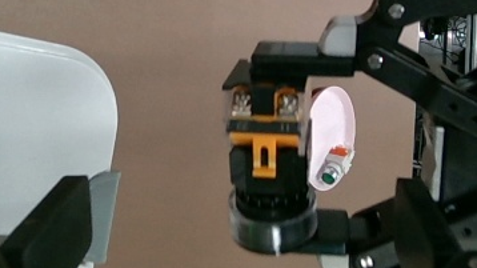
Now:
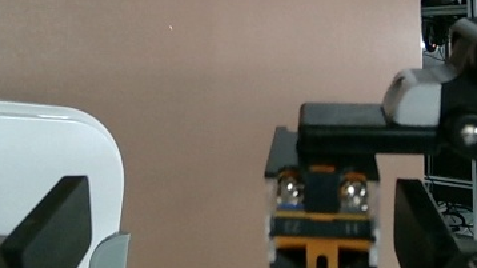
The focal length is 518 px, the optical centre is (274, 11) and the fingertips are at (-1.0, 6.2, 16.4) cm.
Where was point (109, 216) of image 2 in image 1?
[102, 153]
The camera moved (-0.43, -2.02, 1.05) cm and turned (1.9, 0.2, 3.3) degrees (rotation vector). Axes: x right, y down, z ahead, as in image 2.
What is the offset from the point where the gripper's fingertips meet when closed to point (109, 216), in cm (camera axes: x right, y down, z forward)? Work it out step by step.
In image 1: (102, 153)
Lens distortion: small
With the camera's turn undone = (102, 153) rotated by (-1.9, -0.2, -3.3) degrees = (107, 182)
Disparity in y = 182 - 216 = -34 px
Pixels from centre = 182 - 11 = 171 px
Depth = (focal length × move down - pixels from centre × move ahead) / disparity = (518 × (-2.02) - 171 × 1.05) / (-34) = (-1046.36 - 179.55) / (-34) = -1225.91 / (-34) = 36.1 cm
Right of the camera ≈ -11.6 cm
Down from the camera ≈ 14.5 cm
Offset = (right, down, depth) - fingertips = (-11.6, 14.5, 36.1) - (-1.0, 6.2, 16.4) = (-10.6, 8.3, 19.7) cm
Is that point where the fingertips would close? no
